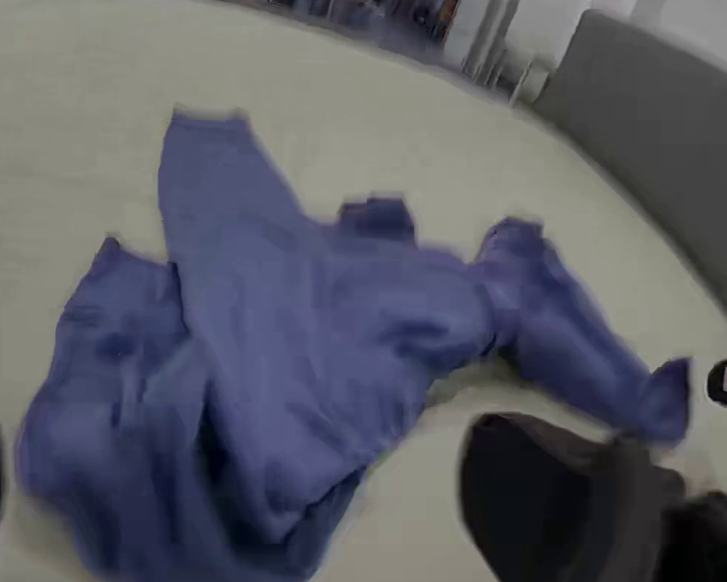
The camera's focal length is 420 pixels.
Q: hey which is further back, pixel 275,127 or pixel 421,0
A: pixel 421,0
Q: Has pixel 109,198 got more than 0.12 m of space between it and the camera? Reply YES or NO.
A: YES
Q: What's the camera depth reading for pixel 283,249, in m?
A: 0.268
Q: What depth would a depth sensor at the camera report for pixel 533,3, in m?
A: 6.506
Q: Please compute the straight-line distance between pixel 241,191 and pixel 283,249. [m]
A: 0.068
Q: How far is pixel 173,378 located from pixel 421,0, in m?
A: 8.589
